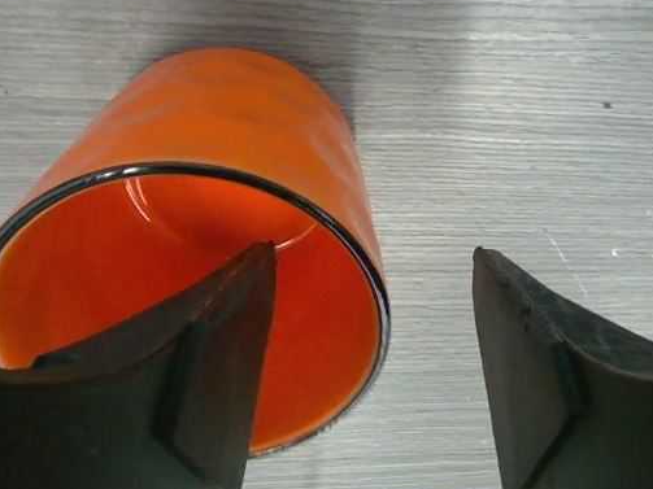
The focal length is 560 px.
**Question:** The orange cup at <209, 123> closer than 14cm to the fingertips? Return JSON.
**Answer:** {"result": true}

